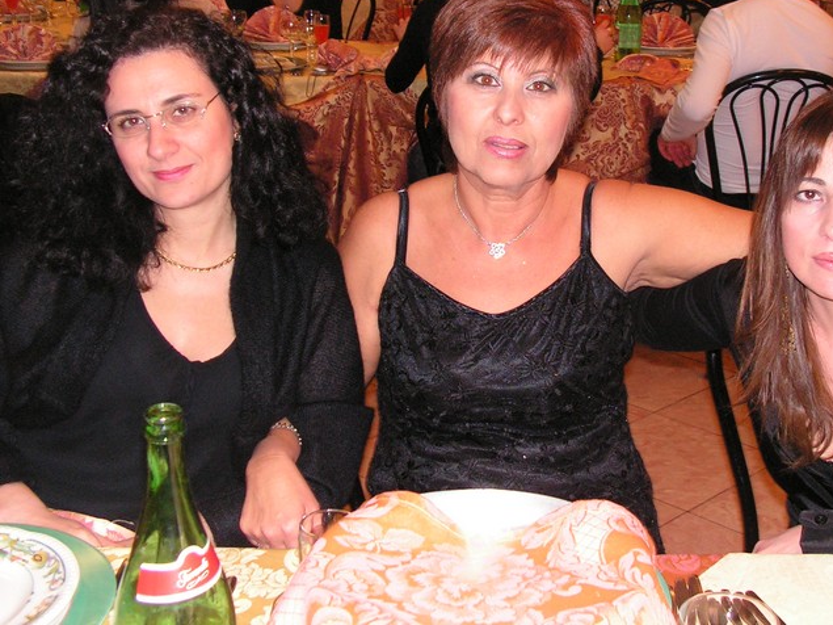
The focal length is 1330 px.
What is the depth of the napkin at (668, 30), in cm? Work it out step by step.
Edge pixels: (641, 35), (695, 35)
Actual size: about 18.5 cm
Size in pixels = 695 - 641 = 54 px
Distance from the camera = focal length * actual size / size in pixels = 1330 * 18.5 / 54 = 455.6 cm
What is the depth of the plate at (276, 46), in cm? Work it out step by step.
Edge pixels: (249, 46), (305, 47)
Actual size: about 19.4 cm
Size in pixels = sqrt((305 - 249)^2 + (47 - 46)^2) = 56 px
Distance from the camera = focal length * actual size / size in pixels = 1330 * 19.4 / 56 = 460.7 cm
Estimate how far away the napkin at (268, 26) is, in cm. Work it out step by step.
Edge pixels: (246, 21), (291, 21)
Actual size: about 15.6 cm
Size in pixels = 291 - 246 = 45 px
Distance from the camera = focal length * actual size / size in pixels = 1330 * 15.6 / 45 = 461.1 cm
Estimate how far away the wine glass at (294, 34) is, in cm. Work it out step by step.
Edge pixels: (292, 13), (292, 53)
Actual size: about 13.4 cm
Size in pixels = 53 - 13 = 40 px
Distance from the camera = focal length * actual size / size in pixels = 1330 * 13.4 / 40 = 445.6 cm
